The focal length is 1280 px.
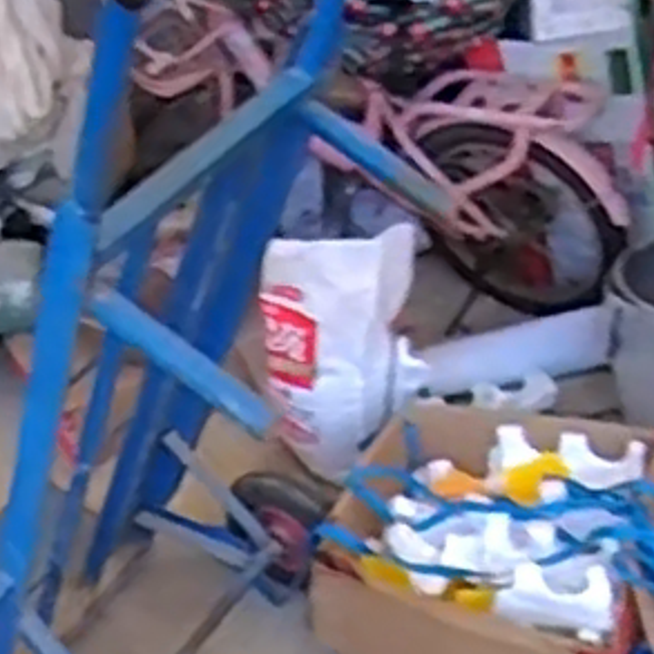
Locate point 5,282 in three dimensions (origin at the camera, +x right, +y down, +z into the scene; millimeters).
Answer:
(-559, -78, 2181)

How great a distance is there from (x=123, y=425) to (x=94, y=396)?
19.1cm

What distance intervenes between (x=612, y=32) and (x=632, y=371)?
0.537 meters

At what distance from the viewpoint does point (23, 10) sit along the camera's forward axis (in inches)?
82.82

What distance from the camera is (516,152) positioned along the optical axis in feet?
7.054

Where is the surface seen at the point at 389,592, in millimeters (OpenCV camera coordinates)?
(83, 359, 1728)

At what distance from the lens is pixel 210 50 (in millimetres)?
2363

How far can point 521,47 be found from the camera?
2097mm

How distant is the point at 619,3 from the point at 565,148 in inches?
9.12

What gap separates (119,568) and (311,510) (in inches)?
13.79

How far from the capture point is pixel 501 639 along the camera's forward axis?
165.2 cm

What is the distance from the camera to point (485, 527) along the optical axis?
68.46 inches

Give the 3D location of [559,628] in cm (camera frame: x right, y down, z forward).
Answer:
(28.7, 37.6, 161.2)

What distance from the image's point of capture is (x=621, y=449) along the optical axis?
1776 millimetres

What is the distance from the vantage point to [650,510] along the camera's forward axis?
64.40 inches

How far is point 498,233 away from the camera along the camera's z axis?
2.350m

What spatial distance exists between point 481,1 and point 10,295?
92.7cm

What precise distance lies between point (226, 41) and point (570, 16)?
2.118 ft
